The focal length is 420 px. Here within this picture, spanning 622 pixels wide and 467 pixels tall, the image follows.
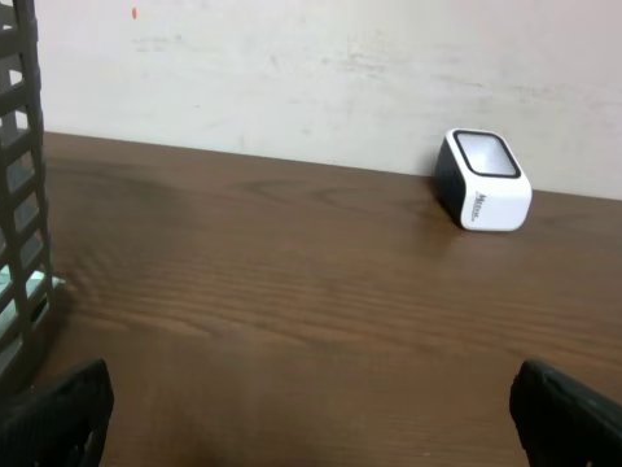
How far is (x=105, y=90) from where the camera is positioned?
1.780ft

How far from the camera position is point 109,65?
0.53 metres

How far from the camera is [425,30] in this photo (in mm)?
514

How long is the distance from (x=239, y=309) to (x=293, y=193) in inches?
8.27

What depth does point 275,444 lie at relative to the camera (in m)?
0.25

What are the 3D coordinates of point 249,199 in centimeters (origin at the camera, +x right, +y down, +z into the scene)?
(-7.1, -4.0, 48.9)

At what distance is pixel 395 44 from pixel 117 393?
48.1 cm

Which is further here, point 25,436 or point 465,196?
point 465,196

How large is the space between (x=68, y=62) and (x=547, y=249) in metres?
0.63

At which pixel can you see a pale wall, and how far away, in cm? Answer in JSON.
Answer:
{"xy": [318, 64], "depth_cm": 53.2}

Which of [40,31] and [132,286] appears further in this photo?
[40,31]

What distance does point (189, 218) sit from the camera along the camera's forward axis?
17.22 inches

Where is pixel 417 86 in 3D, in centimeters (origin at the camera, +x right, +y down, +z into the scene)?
(13.9, -19.2, 54.9)

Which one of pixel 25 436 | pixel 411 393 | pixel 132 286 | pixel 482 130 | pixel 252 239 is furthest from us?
pixel 482 130

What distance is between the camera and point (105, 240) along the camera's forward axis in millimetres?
385

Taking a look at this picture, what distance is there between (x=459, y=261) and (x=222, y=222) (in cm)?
25.1

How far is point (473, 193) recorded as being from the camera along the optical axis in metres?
0.47

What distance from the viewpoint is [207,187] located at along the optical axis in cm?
49.9
